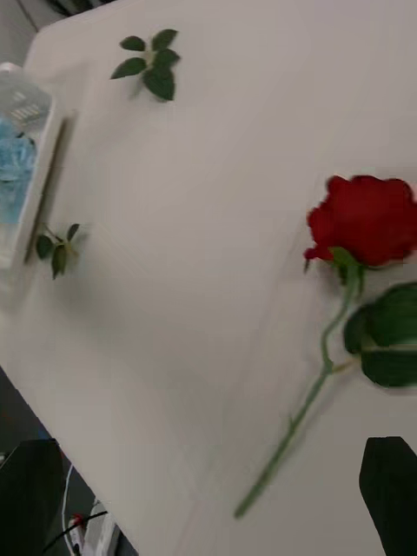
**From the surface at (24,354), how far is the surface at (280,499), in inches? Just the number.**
20

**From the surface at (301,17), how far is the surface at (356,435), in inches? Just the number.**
17

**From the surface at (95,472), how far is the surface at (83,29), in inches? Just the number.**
32

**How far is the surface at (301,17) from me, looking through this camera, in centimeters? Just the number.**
37

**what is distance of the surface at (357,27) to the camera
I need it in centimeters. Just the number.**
33

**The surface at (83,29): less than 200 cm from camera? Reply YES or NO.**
YES.

